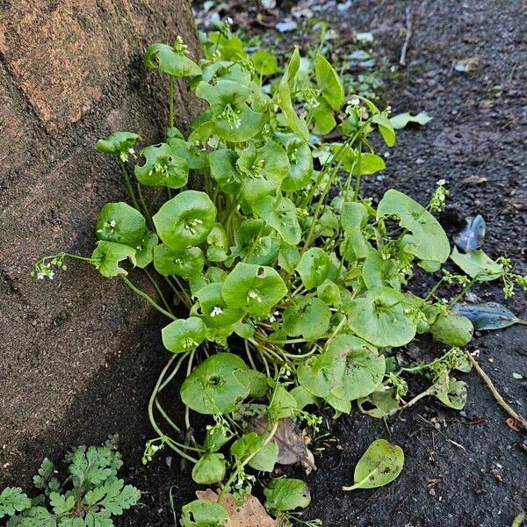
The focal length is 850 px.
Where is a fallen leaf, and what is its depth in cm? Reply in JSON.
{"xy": [241, 511], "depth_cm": 47.9}
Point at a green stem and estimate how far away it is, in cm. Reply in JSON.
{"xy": [147, 298], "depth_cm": 47.3}
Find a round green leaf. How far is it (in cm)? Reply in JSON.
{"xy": [214, 385], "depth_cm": 47.0}
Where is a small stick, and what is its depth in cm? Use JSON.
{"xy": [407, 36], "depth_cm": 82.9}
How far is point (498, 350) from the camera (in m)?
0.543
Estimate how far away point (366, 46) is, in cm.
84.2
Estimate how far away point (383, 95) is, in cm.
76.5
